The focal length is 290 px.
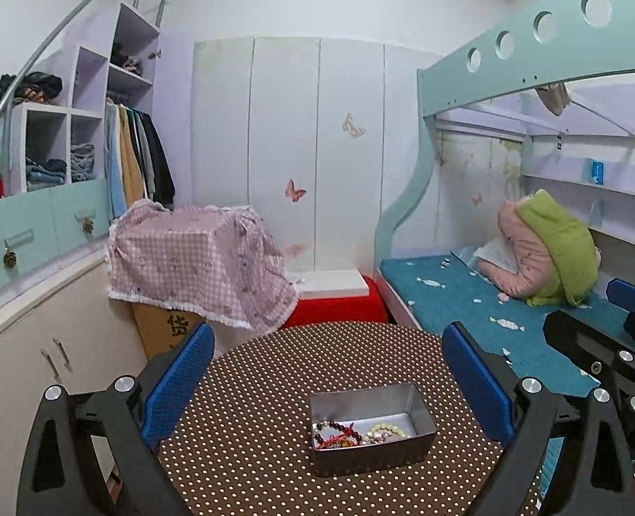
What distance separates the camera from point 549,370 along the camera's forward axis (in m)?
0.702

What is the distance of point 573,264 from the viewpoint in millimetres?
968

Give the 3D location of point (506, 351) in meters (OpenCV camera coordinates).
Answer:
(0.680, 0.353, 0.853)

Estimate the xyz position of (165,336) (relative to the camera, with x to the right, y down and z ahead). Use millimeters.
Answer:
(-647, 342, 1087)

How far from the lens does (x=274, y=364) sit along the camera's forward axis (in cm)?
49.7

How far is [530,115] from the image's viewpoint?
1.478 metres

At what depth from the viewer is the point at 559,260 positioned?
1010mm

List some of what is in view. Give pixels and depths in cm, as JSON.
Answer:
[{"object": "rectangular grey metal tin", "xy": [369, 429], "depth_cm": 34.6}, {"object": "pink checked cloth", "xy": [195, 264], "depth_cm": 98.3}, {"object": "teal bed", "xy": [450, 298], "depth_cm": 128.6}]

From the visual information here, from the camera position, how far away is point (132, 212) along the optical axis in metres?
1.066

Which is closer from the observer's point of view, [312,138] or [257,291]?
[257,291]

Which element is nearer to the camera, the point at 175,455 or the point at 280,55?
the point at 175,455

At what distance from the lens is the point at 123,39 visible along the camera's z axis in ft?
3.293

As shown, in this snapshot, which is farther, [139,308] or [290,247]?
[290,247]

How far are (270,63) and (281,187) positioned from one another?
0.759 meters

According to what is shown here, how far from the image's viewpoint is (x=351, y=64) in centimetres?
142.4

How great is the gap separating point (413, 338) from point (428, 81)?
1.451 meters

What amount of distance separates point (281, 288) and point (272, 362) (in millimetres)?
984

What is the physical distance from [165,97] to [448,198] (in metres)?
1.850
